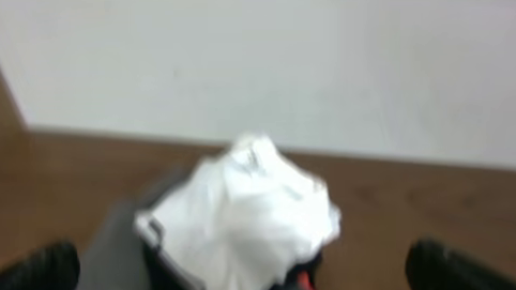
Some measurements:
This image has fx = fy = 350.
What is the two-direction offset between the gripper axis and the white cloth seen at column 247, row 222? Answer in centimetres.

Shift 0.4 centimetres right and 18.9 centimetres down.

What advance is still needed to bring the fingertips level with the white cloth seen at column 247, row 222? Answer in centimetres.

Close to 23.5 centimetres.

